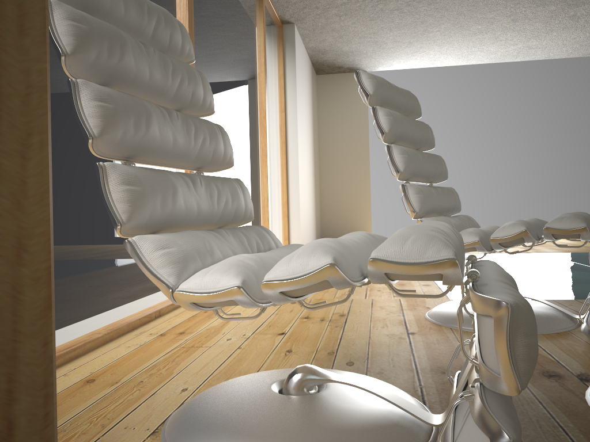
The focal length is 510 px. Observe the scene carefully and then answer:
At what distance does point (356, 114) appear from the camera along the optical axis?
745 cm

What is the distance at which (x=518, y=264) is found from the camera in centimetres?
373

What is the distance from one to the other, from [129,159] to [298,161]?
4452 millimetres

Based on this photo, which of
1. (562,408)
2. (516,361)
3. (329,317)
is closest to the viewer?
(516,361)

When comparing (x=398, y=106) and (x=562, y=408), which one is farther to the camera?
(x=398, y=106)

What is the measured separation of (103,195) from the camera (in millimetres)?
865

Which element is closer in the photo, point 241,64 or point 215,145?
point 215,145

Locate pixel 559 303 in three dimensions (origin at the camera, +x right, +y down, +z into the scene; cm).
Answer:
(114, 42, 220)

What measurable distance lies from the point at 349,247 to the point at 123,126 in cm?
46

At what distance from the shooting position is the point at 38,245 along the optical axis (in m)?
0.37

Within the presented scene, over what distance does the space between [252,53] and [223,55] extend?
0.84m

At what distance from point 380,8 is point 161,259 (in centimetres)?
488

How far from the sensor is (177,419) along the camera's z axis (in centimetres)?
100

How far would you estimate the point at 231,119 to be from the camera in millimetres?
3427

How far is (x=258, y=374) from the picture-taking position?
1.16 metres

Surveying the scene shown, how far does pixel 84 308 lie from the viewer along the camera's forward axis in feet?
5.38

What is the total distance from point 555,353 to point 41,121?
1.51m

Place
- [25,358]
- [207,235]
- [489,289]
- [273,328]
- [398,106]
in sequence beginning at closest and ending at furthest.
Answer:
[25,358] < [489,289] < [207,235] < [273,328] < [398,106]

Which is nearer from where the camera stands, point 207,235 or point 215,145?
point 207,235

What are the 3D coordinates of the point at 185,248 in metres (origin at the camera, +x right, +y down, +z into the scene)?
(-0.19, 0.07, 0.89)

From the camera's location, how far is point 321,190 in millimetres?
7513

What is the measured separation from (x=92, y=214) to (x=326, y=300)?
1.19 metres

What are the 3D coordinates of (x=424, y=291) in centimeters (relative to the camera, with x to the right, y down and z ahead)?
(66, 44, 262)
